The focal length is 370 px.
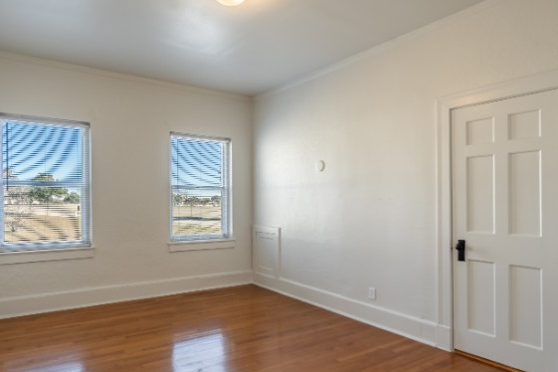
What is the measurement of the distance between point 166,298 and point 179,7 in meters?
3.55

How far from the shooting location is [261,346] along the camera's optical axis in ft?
11.1

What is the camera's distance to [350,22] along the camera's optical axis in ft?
12.0

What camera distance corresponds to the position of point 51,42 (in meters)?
3.70

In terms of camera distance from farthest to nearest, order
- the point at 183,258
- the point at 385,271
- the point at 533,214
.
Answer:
the point at 183,258 → the point at 385,271 → the point at 533,214

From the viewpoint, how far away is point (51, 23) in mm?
3311

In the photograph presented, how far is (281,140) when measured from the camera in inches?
217

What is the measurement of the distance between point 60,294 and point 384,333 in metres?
3.72

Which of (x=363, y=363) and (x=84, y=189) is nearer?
(x=363, y=363)

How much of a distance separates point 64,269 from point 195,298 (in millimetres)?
1715

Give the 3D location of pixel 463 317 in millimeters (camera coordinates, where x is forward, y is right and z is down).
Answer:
(3468, 1596, 1169)

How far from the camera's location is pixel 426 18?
3658 millimetres

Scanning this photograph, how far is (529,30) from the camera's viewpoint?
126 inches

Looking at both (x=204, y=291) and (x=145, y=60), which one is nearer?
(x=145, y=60)

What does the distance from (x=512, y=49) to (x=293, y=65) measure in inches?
88.4

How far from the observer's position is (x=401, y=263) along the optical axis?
395 cm

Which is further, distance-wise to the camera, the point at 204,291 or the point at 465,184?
the point at 204,291

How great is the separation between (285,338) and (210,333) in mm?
756

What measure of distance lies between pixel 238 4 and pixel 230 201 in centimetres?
325

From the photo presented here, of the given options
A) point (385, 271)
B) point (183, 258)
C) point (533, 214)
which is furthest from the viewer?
point (183, 258)

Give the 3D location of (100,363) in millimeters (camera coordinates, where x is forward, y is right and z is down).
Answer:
(2843, -1468, 1464)

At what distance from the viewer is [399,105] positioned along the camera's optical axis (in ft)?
13.3

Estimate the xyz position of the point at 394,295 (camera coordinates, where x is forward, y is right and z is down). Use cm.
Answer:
(398, 117, 114)
